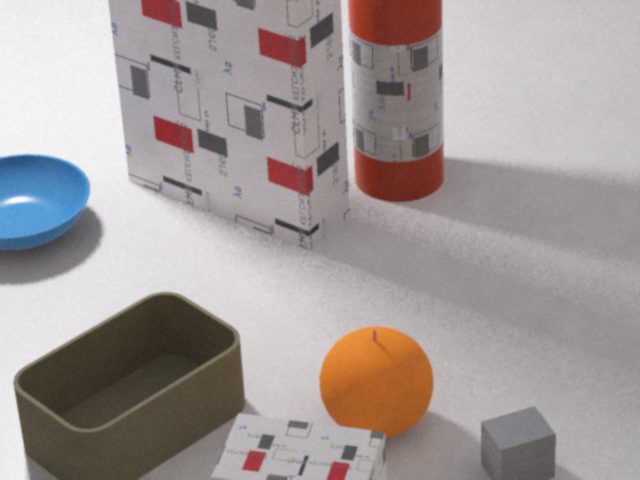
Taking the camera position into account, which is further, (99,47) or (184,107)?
(99,47)

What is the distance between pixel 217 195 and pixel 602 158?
0.332 metres

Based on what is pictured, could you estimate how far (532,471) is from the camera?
1432 mm

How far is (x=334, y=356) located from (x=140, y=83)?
0.354 metres

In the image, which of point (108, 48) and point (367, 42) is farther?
point (108, 48)

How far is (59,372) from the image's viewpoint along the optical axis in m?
1.498

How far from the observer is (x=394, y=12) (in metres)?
1.625

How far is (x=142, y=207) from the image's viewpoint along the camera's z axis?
5.705 feet

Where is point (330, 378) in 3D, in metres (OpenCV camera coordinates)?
(0.007, 0.097, 1.455)

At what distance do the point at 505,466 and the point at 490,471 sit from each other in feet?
0.080

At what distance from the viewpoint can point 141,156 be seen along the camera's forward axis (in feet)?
5.727

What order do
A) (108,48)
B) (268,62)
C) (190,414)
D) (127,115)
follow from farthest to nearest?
(108,48), (127,115), (268,62), (190,414)

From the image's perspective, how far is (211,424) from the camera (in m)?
1.496

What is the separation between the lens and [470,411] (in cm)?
150.6

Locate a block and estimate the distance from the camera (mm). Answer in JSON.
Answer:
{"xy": [518, 446], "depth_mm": 1414}

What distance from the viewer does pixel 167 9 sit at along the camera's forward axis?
64.33 inches

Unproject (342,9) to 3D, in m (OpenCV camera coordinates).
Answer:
(0.022, -0.222, 2.001)

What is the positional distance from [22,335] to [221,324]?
0.611ft
